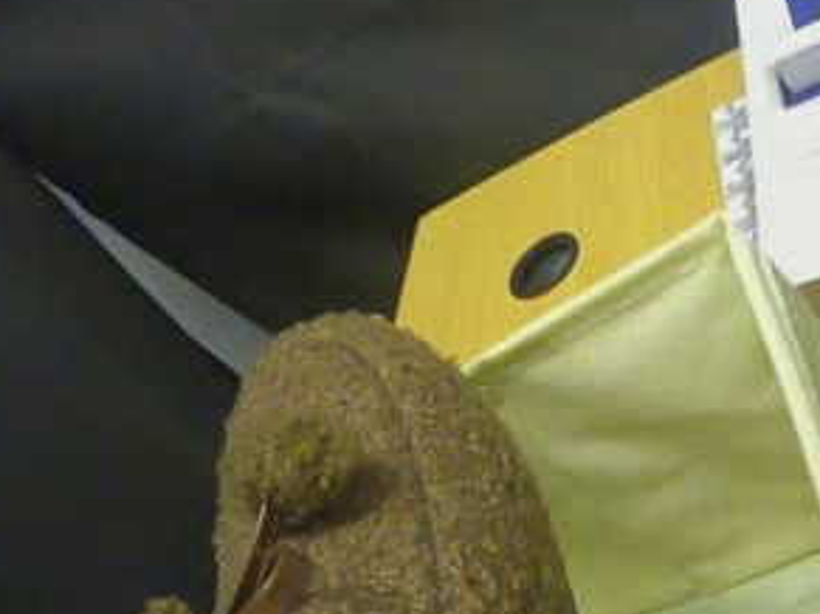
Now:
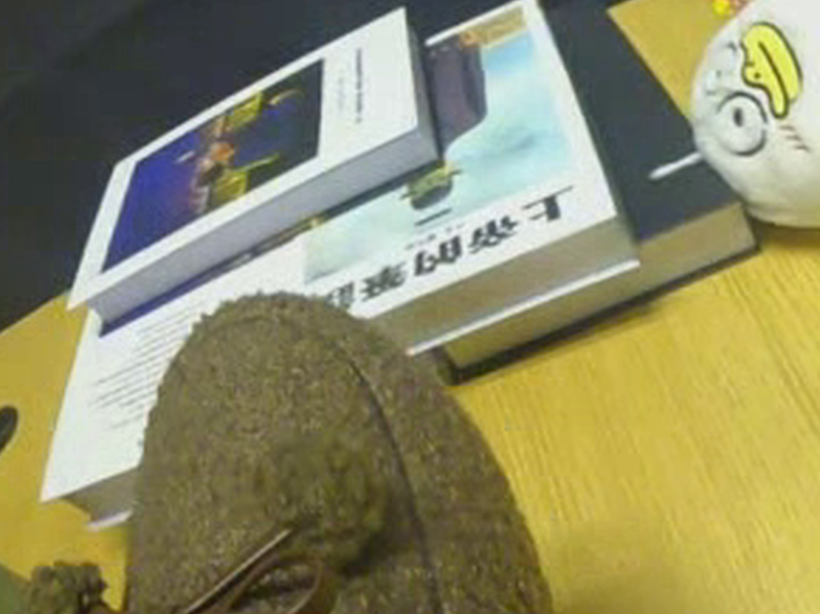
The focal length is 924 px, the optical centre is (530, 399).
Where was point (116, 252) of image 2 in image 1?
[804, 13]
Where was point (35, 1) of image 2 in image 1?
out of view
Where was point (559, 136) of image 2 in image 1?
out of view
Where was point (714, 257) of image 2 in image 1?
out of view
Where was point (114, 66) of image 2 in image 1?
out of view
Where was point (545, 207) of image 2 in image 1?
out of view
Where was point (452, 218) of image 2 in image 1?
out of view
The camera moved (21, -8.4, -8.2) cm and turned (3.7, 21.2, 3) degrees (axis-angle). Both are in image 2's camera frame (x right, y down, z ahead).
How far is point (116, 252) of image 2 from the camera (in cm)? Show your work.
In image 1: (804, 13)
Lens distortion: too large to triangulate
Depth by eye ≈ 49.1 cm
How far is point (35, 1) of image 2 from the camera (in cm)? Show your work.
In image 1: out of view, so can't triangulate
Depth by eye ≈ 58.2 cm
